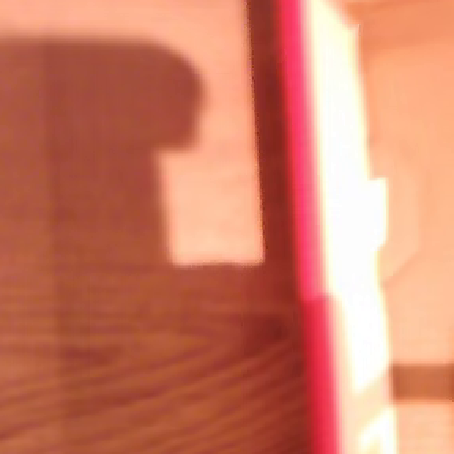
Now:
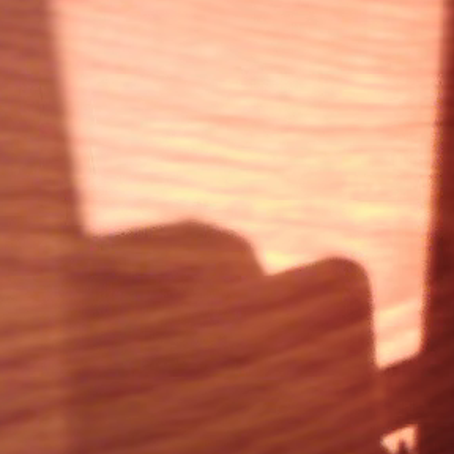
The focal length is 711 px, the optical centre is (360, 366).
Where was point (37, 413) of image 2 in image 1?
[36, 425]
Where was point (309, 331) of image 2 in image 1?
[193, 376]
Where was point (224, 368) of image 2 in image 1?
[141, 398]
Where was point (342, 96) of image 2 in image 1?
[201, 246]
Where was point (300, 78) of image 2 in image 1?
[174, 239]
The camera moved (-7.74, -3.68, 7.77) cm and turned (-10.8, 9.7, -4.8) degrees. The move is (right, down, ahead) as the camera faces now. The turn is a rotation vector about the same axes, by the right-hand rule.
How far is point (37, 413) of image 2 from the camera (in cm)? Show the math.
In image 1: (36, 425)
Lens distortion: small
Without the rotation = (36, 425) rotated by (10.8, -9.7, 4.8) degrees = (-124, 254)
Shift in x = -124 - 37 = -161 px
Pixels from centre = -124 - 360 = -484 px
Depth = (focal length * move right - pixels from centre * move ahead) / shift = (711 * (-7.74) - (-484) * 7.77) / (-161) = (-5503.14 - (-3760.68)) / (-161) = -1742.46 / (-161) = 10.8 cm
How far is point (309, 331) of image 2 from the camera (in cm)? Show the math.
In image 1: (193, 376)
Lens distortion: small
Without the rotation = (193, 376) rotated by (10.8, -9.7, 4.8) degrees = (60, 217)
Shift in x = 60 - 309 = -249 px
Pixels from centre = 60 - 360 = -300 px
Depth = (focal length * move right - pixels from centre * move ahead) / shift = (711 * (-7.74) - (-300) * 7.77) / (-249) = (-5503.14 - (-2331)) / (-249) = -3172.14 / (-249) = 12.7 cm
